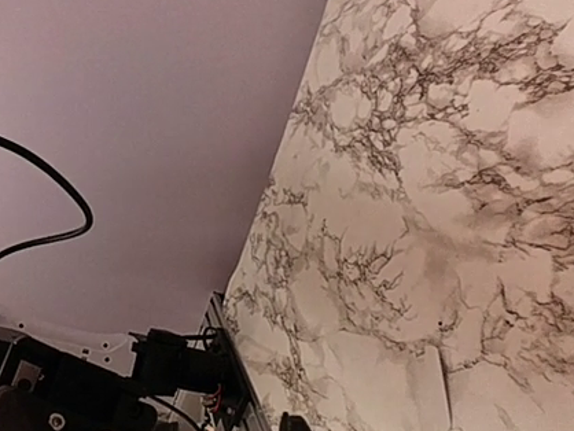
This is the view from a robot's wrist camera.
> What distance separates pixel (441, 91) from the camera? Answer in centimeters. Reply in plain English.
The range from the camera to pixel (441, 91) is 38.2 cm.
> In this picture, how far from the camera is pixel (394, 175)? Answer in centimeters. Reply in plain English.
From the lens, pixel (394, 175) is about 42.1 cm away.
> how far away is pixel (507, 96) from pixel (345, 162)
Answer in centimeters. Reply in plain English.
As the crow flies, pixel (345, 162) to pixel (507, 96) is 23.5 cm.
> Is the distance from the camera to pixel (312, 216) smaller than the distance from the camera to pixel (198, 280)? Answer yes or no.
yes
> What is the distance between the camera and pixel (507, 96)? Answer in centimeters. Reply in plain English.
The estimated depth of pixel (507, 96) from the camera is 30.5 cm.
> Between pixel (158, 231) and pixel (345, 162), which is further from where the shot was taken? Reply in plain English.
Looking at pixel (345, 162) and pixel (158, 231), the one further back is pixel (158, 231).
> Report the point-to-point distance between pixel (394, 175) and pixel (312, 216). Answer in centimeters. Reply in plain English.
Going straight from pixel (394, 175) to pixel (312, 216) covers 15.8 cm.
